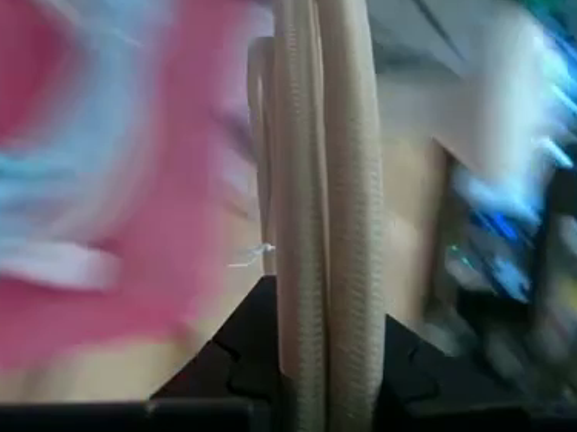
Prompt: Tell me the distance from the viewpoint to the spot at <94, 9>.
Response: 20.7 cm

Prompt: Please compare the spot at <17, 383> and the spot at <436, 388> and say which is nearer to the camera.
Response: the spot at <436, 388>

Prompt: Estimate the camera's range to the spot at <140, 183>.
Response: 24.6 cm

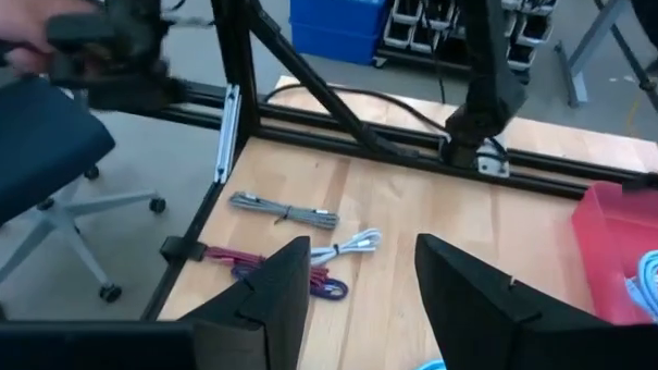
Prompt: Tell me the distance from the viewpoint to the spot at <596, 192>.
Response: 51.1 cm

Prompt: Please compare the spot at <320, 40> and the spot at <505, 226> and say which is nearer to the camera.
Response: the spot at <505, 226>

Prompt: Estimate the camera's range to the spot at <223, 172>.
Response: 56.5 cm

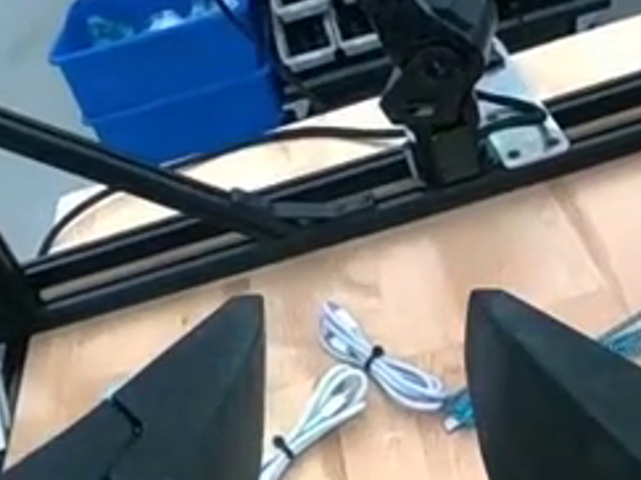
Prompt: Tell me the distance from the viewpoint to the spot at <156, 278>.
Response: 66.6 cm

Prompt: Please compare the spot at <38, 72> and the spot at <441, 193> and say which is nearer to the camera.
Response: the spot at <441, 193>

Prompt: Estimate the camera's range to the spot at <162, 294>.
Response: 67.1 cm

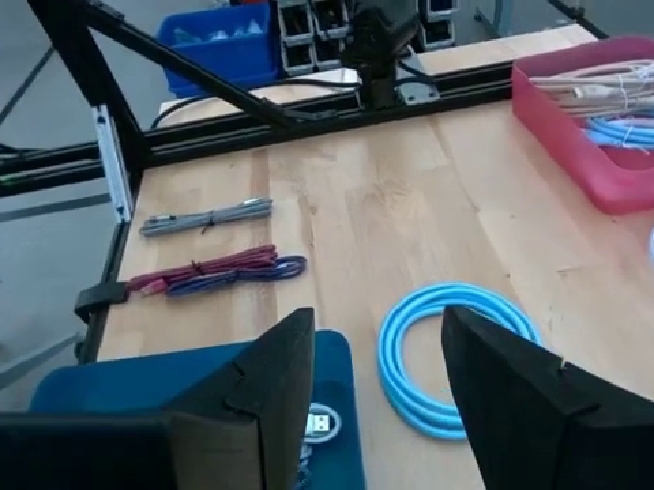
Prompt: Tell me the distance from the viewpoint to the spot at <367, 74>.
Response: 60.9 cm

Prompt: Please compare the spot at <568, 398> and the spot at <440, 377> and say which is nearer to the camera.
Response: the spot at <568, 398>

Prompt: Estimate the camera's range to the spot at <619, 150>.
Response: 50.5 cm

